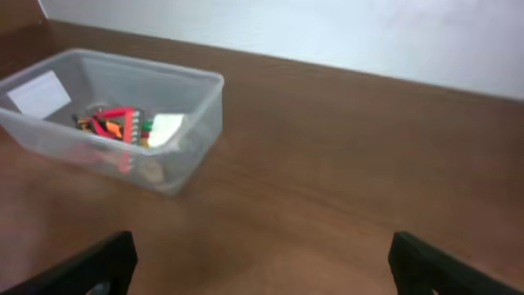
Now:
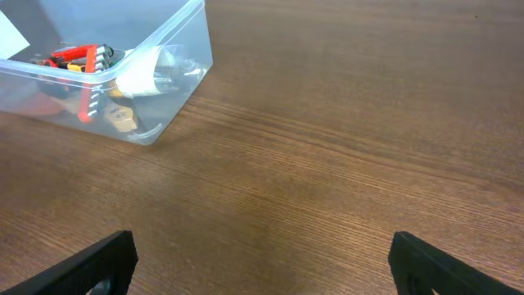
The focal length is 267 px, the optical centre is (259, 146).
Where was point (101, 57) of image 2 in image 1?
[137, 120]
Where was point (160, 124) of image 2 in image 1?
[181, 177]
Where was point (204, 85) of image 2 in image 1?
[215, 146]
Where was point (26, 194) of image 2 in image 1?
[75, 229]
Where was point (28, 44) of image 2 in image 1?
[69, 100]
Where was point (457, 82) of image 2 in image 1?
[404, 158]
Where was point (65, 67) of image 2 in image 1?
[105, 125]
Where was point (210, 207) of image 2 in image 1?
[220, 247]
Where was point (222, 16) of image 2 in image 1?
[228, 85]
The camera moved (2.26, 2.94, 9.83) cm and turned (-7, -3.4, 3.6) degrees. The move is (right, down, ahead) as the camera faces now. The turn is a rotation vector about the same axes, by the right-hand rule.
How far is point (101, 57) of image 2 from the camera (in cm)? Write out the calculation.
Same point in image 1: (137, 120)
Lens distortion: small
With the camera's turn undone = (137, 120) rotated by (7, 3.4, -3.6) degrees = (151, 95)
Shift in x = 151 - 101 = 50 px
Pixels from centre = 151 - 259 = -108 px
Depth = (focal length × move right - pixels from centre × move ahead) / shift = (267 × 2.26 - (-108) × 9.83) / 50 = (603.42 - (-1061.64)) / 50 = 1665.06 / 50 = 33.3 cm
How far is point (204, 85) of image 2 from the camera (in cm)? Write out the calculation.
Same point in image 1: (215, 146)
Lens distortion: small
With the camera's turn undone = (215, 146) rotated by (7, 3.4, -3.6) degrees = (230, 116)
Shift in y = 116 - 85 = 31 px
Pixels from centre = 116 - 146 = -30 px
Depth = (focal length × move down - pixels from centre × move ahead) / shift = (267 × 2.94 - (-30) × 9.83) / 31 = (784.98 - (-294.9)) / 31 = 1079.88 / 31 = 34.8 cm
